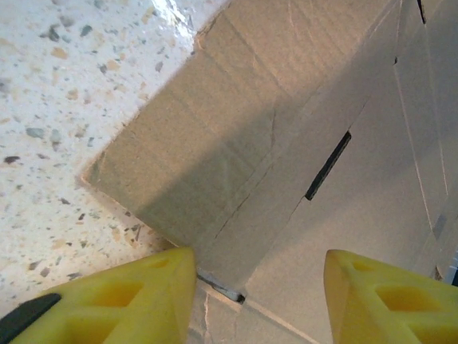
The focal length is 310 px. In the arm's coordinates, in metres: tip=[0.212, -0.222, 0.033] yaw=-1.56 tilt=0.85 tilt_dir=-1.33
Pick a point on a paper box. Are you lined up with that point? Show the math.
Paper box: pixel (303, 120)
Spot straight below the gripper: (215, 240)
Offset right in the image ≈ 0.048 m
Offset up in the image ≈ 0.034 m
Image right, in the arm's axes = (cos(yaw), sin(yaw)) = (cos(-1.56), sin(-1.56)) = (0.011, -1.000)
Image up, in the arm's axes = (-sin(yaw), cos(yaw)) = (1.000, 0.011)
Move = offset right · image right + offset up · image up = 0.048 · (0.011, -1.000) + 0.034 · (1.000, 0.011) = (0.035, -0.048) m
Goal = tip + move = (0.212, -0.222) + (0.035, -0.048) = (0.247, -0.270) m
Length of the move = √(0.035² + (-0.048)²) = 0.059 m
Lined up (within 0.02 m)? 0.059 ≥ 0.02, so no
